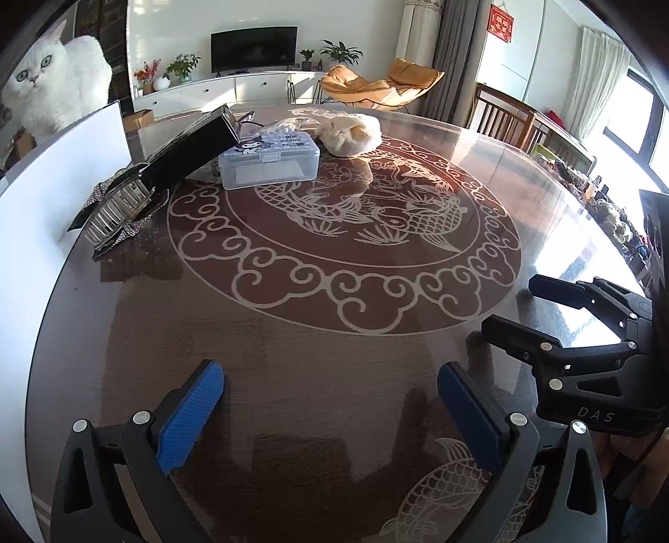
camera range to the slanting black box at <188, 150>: 0.168 meters
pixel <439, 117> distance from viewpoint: 2.024 meters
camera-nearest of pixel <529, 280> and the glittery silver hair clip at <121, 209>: The glittery silver hair clip at <121, 209>
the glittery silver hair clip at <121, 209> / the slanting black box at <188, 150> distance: 0.073 meters
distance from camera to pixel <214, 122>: 0.159 meters
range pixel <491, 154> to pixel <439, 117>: 2.343 meters
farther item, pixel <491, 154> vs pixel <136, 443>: Pixel <491, 154>
